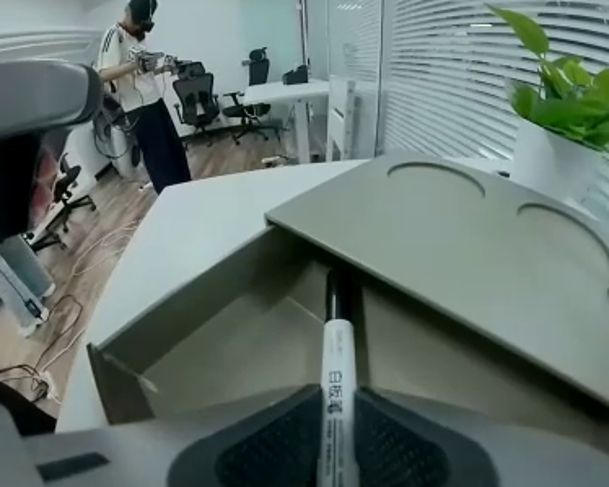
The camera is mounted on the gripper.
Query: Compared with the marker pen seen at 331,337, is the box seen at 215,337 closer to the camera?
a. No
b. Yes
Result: a. No
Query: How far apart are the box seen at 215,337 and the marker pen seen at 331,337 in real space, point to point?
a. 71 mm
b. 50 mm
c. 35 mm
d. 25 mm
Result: a. 71 mm
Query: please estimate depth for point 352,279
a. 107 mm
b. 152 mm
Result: b. 152 mm
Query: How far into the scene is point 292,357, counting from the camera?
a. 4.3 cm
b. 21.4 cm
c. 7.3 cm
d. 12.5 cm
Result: d. 12.5 cm
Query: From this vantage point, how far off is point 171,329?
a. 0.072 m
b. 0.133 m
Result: b. 0.133 m
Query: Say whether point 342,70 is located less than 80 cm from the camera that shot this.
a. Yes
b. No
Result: b. No
